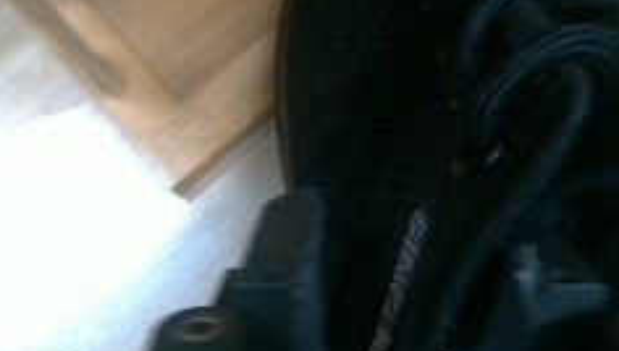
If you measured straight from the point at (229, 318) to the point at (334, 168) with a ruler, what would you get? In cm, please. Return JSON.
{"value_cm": 4.9}
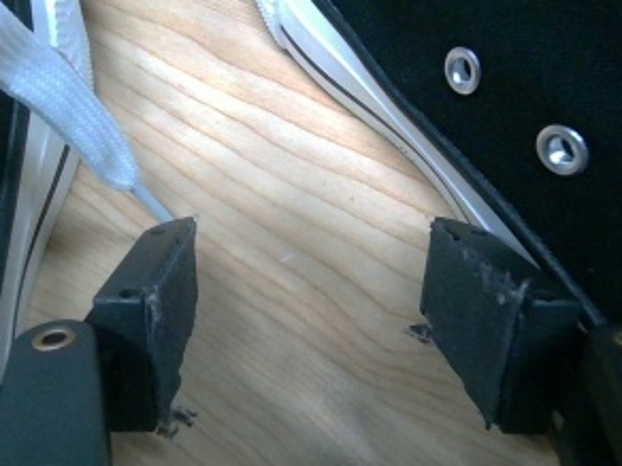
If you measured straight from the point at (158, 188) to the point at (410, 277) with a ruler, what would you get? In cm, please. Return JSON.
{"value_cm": 7.0}
